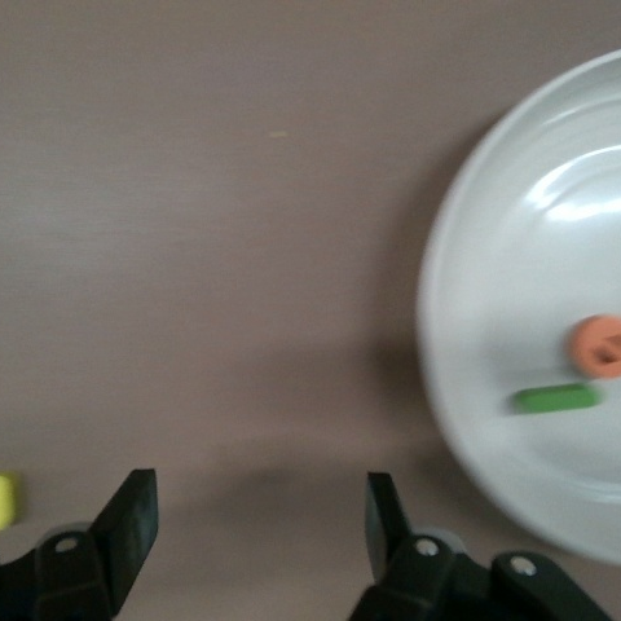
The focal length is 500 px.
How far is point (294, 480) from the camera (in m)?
0.21
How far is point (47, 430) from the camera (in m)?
0.21
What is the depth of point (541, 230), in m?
0.20
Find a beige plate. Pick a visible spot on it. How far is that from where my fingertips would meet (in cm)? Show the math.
Where the fingertips would meet: pixel (263, 494), depth ≈ 16.4 cm
Beige plate: pixel (553, 233), depth ≈ 20.4 cm
Forward = object depth − fingertip depth = 20.4 − 16.4 = 4.0 cm
Right of the fingertips ≈ 11.6 cm
Down from the fingertips ≈ -9.2 cm
Total distance = √(forward² + right² + down²) = √(4.0² + 11.6² + (-9.2)²) = 15.3 cm
